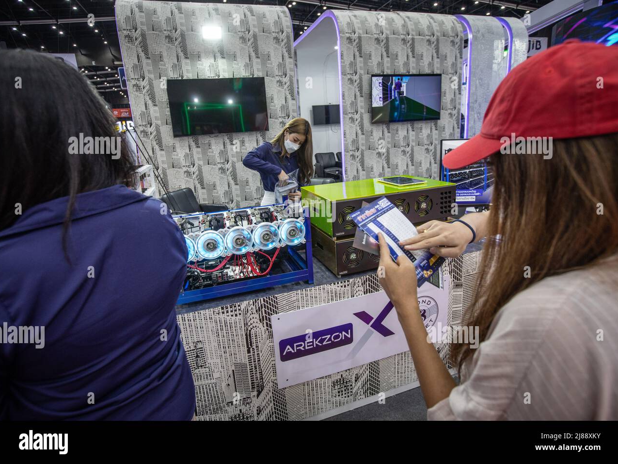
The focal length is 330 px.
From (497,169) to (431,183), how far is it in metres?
1.06

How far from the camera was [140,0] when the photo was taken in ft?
13.4

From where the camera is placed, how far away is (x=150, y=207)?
0.74 meters

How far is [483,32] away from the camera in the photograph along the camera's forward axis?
18.2ft

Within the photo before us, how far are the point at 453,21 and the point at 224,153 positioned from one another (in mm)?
4379

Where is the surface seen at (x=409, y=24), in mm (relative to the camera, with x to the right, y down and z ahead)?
(1590, -3268, 5183)

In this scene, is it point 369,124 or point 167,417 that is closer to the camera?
point 167,417

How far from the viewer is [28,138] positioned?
59cm

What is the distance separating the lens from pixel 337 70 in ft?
25.4

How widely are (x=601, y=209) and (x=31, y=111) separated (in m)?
0.97

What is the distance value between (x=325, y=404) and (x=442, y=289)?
2.90 ft

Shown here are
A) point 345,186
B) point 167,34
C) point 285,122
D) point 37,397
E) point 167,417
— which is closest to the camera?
point 37,397

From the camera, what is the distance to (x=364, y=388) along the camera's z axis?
1845mm

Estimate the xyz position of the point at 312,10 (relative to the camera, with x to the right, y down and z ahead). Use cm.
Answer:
(11, -631, 938)

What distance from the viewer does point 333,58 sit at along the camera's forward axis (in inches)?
296

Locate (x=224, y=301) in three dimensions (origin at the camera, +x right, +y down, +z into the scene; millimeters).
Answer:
(-371, 304, 1442)

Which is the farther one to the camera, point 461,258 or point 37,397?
point 461,258

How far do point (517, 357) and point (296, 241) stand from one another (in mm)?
1031

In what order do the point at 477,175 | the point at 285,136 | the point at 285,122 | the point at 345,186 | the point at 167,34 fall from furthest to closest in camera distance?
the point at 285,122 → the point at 167,34 → the point at 285,136 → the point at 477,175 → the point at 345,186

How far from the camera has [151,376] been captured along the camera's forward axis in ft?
2.61

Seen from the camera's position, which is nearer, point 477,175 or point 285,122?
point 477,175

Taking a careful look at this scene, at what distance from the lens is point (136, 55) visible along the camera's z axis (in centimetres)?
416

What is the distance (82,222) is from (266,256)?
3.11 ft
